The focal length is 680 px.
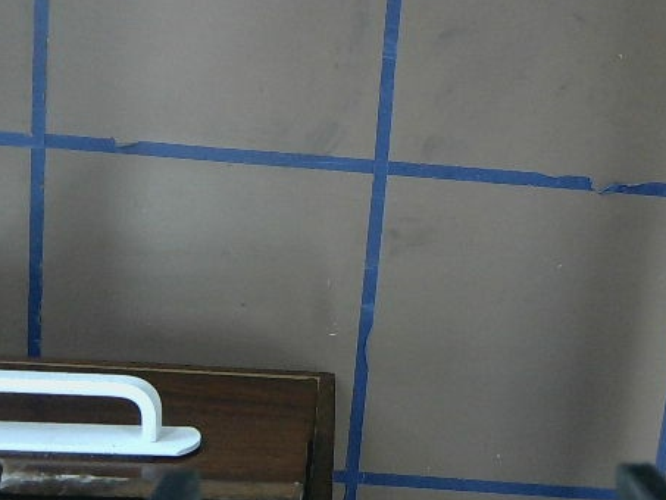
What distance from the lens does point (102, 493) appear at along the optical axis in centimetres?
32.2

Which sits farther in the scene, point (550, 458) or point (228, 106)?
point (550, 458)

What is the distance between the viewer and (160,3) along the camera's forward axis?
18.65 inches

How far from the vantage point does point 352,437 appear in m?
0.527

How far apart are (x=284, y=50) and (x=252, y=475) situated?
28.9 cm

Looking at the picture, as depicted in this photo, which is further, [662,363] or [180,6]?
[662,363]

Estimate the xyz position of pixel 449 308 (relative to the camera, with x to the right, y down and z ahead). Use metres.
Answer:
(0.087, 0.043, 0.508)

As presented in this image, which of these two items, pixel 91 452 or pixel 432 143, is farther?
pixel 432 143

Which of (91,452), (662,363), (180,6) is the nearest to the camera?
(91,452)

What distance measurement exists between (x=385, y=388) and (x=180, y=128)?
24.6cm

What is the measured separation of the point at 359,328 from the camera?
512 millimetres

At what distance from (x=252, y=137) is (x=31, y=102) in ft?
0.518

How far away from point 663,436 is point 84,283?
456 millimetres

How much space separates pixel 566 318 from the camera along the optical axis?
508mm

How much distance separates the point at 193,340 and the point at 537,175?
282mm

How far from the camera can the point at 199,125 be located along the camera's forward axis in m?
0.488

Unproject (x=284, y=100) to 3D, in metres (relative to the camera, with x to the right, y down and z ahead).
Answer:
(-0.035, -0.107, 0.483)

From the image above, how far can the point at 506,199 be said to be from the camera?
0.493m

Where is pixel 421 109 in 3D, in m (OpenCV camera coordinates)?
(0.063, -0.101, 0.483)

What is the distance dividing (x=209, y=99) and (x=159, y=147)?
0.165 feet

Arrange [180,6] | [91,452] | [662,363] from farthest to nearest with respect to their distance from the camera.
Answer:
[662,363] > [180,6] > [91,452]

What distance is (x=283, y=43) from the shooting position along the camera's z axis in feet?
1.563

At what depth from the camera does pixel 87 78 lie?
0.484 m
